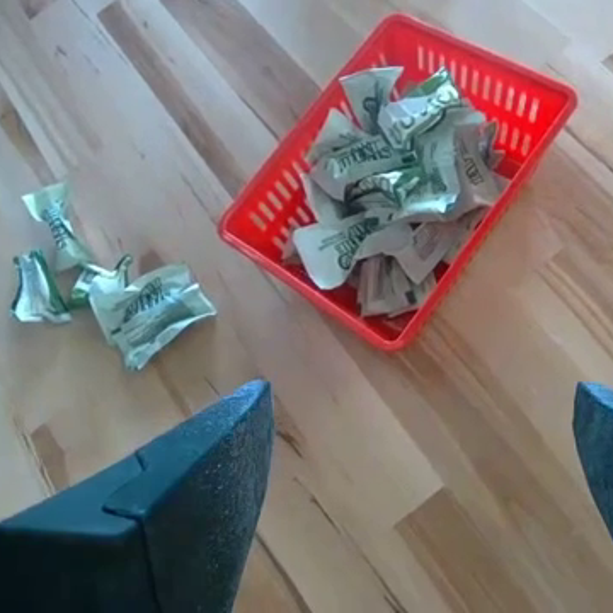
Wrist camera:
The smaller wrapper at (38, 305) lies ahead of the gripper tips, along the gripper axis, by 8.6 inches.
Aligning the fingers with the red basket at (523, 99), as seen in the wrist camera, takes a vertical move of 2.2 inches up.
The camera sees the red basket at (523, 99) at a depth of 11.0 inches.
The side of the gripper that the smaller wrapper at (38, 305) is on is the left.
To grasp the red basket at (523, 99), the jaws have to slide right.
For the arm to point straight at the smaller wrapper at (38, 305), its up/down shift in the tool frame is 2.4 inches down.
